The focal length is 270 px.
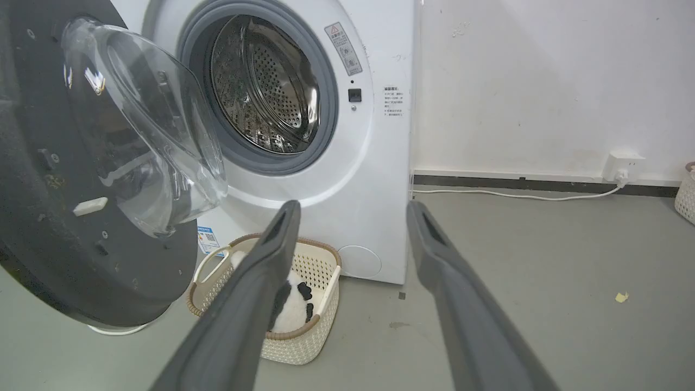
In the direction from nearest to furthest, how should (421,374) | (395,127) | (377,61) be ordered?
(377,61) → (395,127) → (421,374)

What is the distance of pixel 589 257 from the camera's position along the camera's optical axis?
707 mm

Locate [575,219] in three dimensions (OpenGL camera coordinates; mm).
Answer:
(739, -87, -840)

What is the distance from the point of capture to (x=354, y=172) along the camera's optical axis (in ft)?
1.711

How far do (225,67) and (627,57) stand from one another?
1.097 m

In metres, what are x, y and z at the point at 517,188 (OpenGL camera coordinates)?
(0.648, 0.016, -1.003)

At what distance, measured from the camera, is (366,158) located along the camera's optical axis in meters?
0.499

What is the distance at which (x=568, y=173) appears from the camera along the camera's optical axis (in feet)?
3.052

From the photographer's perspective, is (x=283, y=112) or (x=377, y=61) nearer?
(x=377, y=61)

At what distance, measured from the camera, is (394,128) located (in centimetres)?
45.4

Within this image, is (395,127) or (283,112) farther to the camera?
(283,112)

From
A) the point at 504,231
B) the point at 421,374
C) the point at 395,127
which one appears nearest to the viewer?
the point at 395,127

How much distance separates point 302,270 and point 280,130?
0.480 m

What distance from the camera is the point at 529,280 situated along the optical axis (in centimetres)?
67.3

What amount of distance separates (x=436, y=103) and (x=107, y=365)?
1155 mm

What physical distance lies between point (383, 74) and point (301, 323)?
1.680 feet

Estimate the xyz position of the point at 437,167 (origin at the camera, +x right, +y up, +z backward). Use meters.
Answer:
(0.358, 0.097, -1.044)

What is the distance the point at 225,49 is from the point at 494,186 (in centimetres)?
99.0

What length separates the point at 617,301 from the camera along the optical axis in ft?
1.934

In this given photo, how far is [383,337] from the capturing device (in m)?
0.586

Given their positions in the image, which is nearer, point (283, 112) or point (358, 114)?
point (358, 114)

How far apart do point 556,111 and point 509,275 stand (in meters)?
0.556

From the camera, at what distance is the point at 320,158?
1.802 feet
